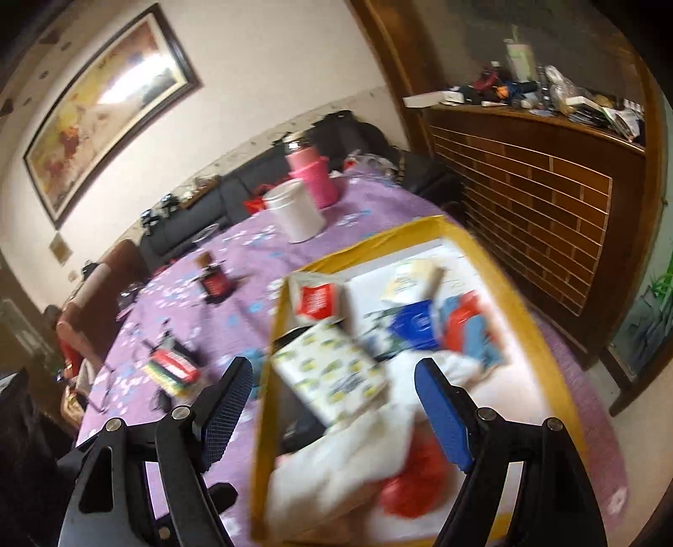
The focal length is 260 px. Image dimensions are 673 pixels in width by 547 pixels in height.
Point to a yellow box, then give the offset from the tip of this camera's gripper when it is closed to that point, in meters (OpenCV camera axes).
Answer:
(496, 269), offset (0.146, -0.055, 0.067)

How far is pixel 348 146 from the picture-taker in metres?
1.402

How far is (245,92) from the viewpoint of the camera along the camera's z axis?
127.1 centimetres

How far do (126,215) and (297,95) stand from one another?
1590mm

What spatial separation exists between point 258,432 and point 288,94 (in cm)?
184.9

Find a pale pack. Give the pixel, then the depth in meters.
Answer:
(410,280), 0.268 meters

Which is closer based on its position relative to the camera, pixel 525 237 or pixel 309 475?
pixel 309 475

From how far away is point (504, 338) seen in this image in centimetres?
19.1

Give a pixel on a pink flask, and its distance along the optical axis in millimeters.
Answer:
(311, 175), 524 millimeters

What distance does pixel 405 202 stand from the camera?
1.401 ft

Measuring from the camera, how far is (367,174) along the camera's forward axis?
0.583 metres

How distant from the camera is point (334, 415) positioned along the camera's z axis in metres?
0.164

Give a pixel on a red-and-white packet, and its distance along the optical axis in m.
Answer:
[316,297], 0.301 m

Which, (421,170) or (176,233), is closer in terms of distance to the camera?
(421,170)

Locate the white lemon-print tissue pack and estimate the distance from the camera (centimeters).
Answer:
(328, 370), 18.2 centimeters

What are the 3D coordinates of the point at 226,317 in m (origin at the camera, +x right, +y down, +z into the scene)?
(-0.178, 0.045, 0.410)

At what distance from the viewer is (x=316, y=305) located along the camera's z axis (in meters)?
0.286

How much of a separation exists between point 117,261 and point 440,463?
2.122 m

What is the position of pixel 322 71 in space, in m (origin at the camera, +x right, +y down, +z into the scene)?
(-0.064, -1.474, 1.274)

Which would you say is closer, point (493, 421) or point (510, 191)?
point (493, 421)

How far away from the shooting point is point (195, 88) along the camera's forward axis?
1158 mm

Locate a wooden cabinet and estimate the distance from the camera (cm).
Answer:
(526, 185), 61.7 cm

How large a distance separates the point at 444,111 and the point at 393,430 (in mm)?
1189
